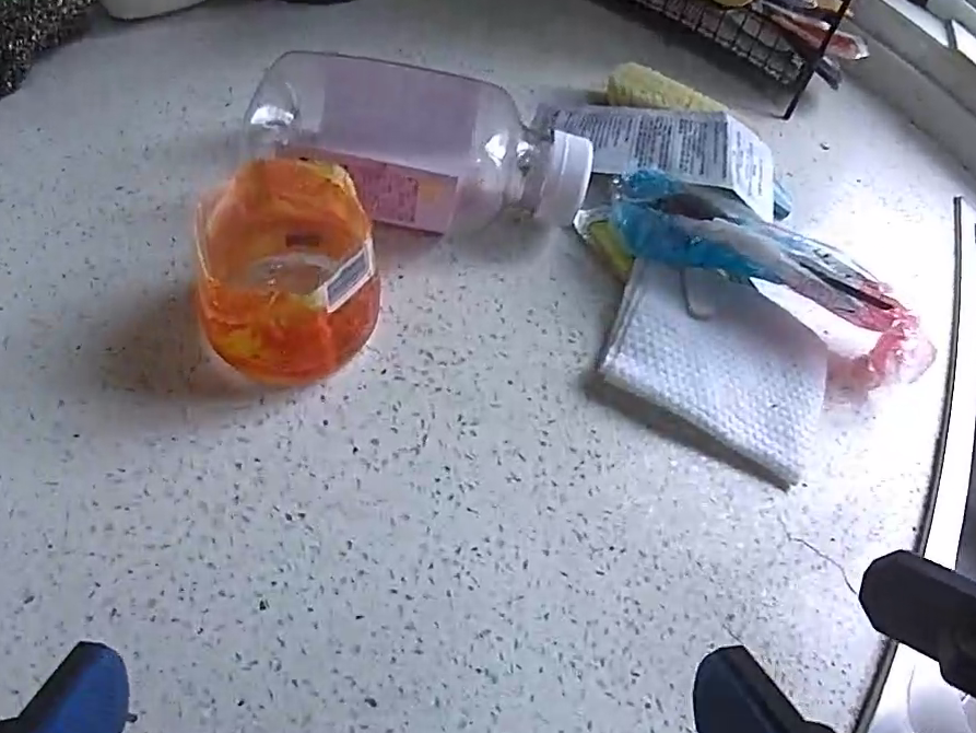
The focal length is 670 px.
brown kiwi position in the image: Not in this picture.
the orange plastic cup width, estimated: 5.4 cm.
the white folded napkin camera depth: 23.5 cm.
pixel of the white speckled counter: x=287, y=527
